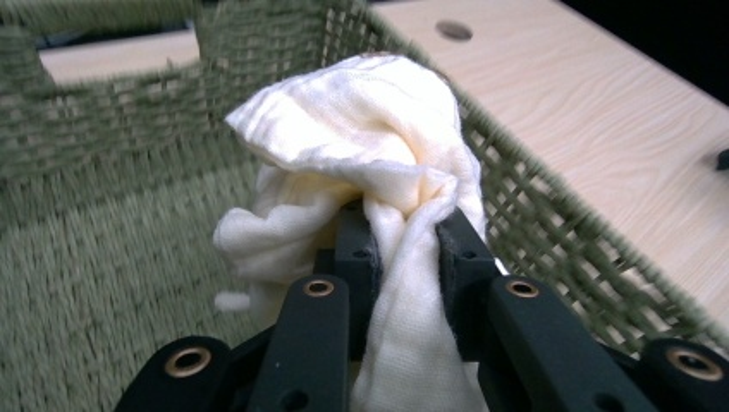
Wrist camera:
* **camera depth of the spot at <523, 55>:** 18.4 in
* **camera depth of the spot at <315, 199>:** 4.0 in
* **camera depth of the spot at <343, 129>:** 4.1 in
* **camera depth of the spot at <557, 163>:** 13.9 in
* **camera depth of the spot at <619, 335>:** 6.1 in
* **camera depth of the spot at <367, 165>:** 3.6 in
